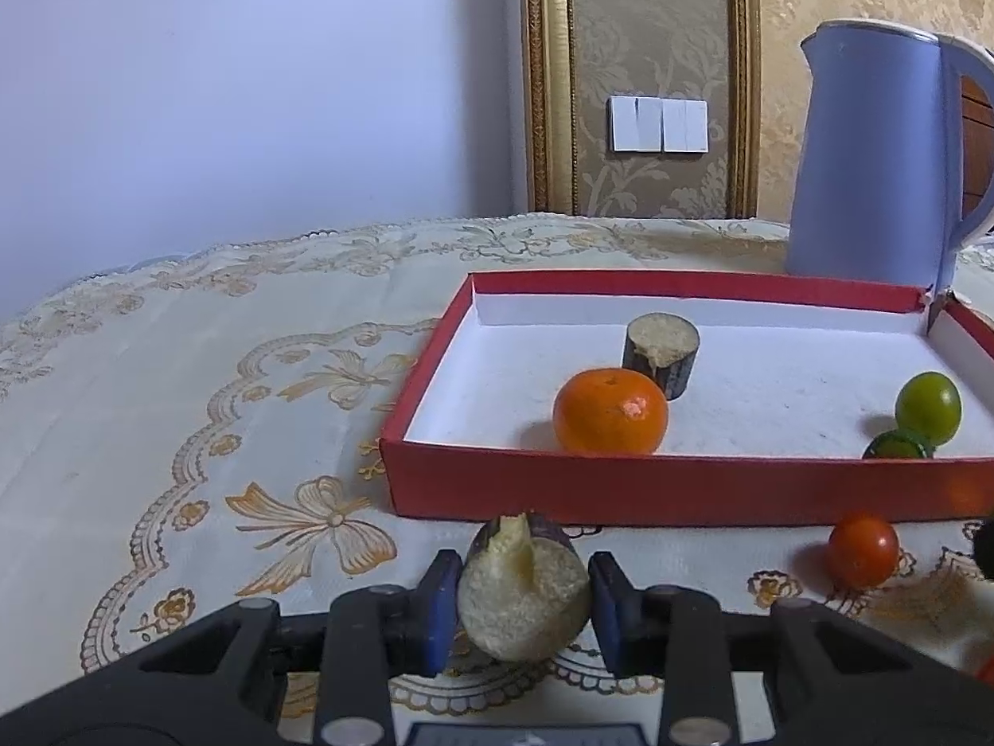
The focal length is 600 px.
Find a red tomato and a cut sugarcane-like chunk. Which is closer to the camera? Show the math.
Red tomato: at (862, 548), depth ≈ 16.6 cm
Cut sugarcane-like chunk: at (524, 605), depth ≈ 12.9 cm
Depths: 12.9 < 16.6
Answer: cut sugarcane-like chunk
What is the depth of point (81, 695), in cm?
5.5
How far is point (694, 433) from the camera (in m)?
0.257
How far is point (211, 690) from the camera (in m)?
0.065
